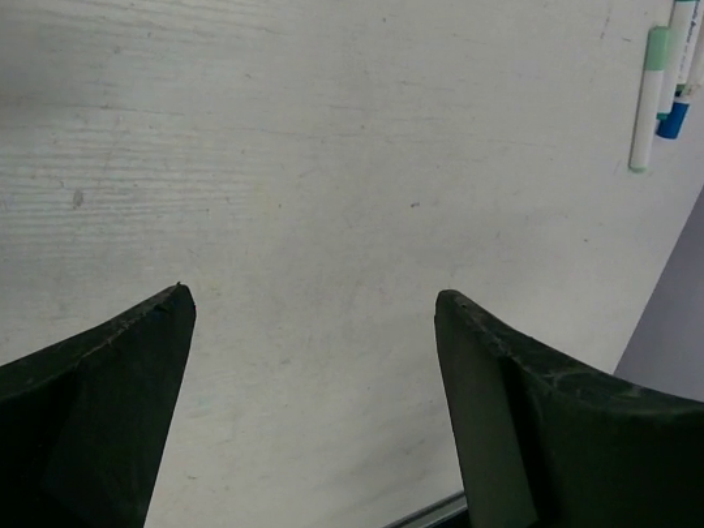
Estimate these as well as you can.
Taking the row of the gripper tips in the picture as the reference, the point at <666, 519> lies below it.
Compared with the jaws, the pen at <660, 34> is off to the right.
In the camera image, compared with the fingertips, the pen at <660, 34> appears higher.
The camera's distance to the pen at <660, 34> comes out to 38 centimetres.
